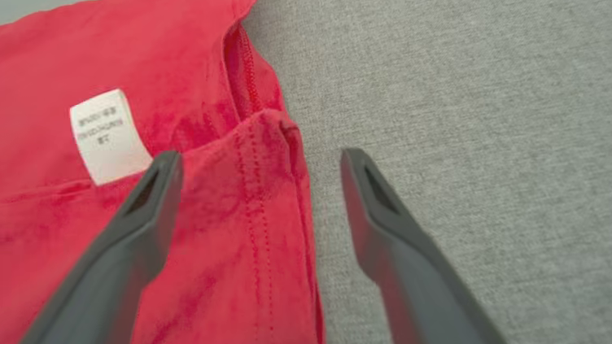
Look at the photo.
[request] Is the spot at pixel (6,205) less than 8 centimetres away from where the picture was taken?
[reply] no
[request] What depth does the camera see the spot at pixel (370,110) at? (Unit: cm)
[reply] 16.8
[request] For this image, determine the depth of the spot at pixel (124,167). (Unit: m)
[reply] 0.145
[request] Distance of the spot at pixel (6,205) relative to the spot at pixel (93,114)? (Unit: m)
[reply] 0.066
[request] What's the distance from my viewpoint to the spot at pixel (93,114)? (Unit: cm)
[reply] 13.7
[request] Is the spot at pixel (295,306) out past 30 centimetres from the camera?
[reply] no
